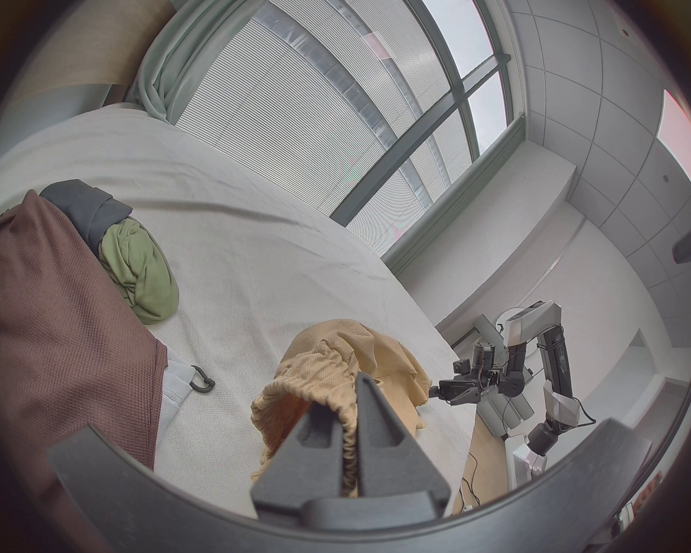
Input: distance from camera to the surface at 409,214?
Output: 1829 millimeters.
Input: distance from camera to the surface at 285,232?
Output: 577 millimeters.
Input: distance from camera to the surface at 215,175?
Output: 502 millimeters.
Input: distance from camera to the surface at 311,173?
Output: 1198 millimeters.
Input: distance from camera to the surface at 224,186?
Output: 490 millimeters.
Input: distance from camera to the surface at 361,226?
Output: 1654 millimeters.
